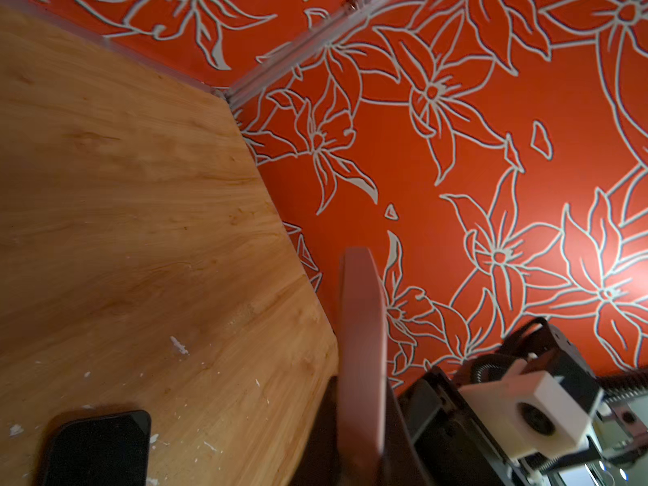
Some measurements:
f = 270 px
1. Give me the depth of the case near 99,454. Tell me briefly.
25.7 centimeters from the camera.
2. Give me the depth of the point at 537,359. Tell me briefly.
16.3 centimeters from the camera.
3. Give me the depth of the point at 297,197. Tell me briefly.
76.7 centimeters from the camera.
4. Give me the depth of the point at 415,351. Tell me briefly.
75.3 centimeters from the camera.
5. Give me the depth of the point at 186,416. Tell me briefly.
33.6 centimeters from the camera.
6. Give me the depth of the point at 408,333. Tell me briefly.
74.8 centimeters from the camera.
7. How far is the point at 416,69 located from the case near 99,454? Tell me briefly.
Roughly 76.7 centimeters.
